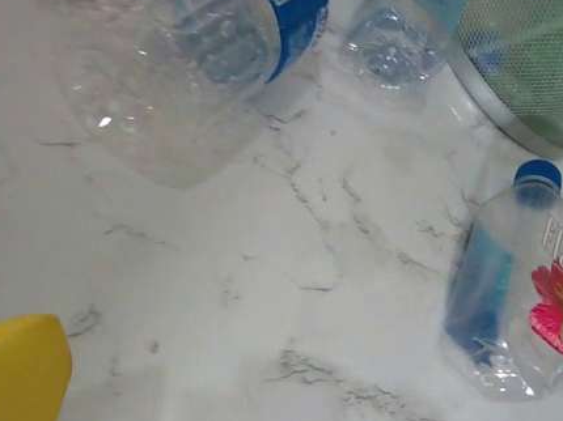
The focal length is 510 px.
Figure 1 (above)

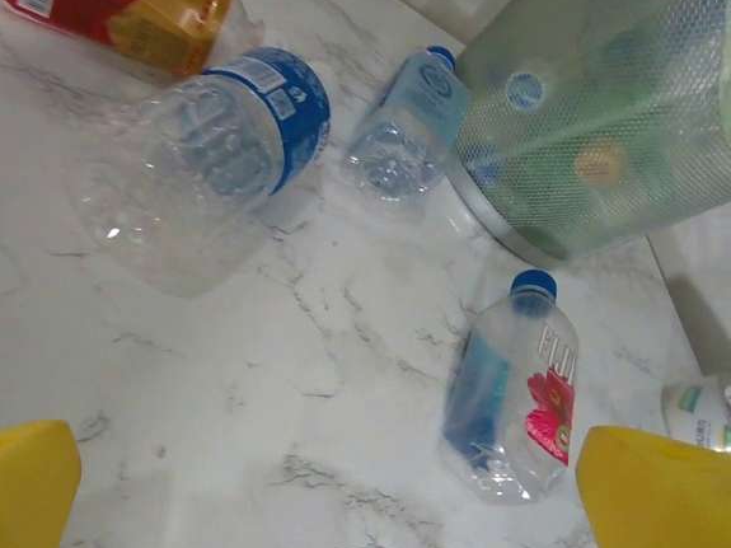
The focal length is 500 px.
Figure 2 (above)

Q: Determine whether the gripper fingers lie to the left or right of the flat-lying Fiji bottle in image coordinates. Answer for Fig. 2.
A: left
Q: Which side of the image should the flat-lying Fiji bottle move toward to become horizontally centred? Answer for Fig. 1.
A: left
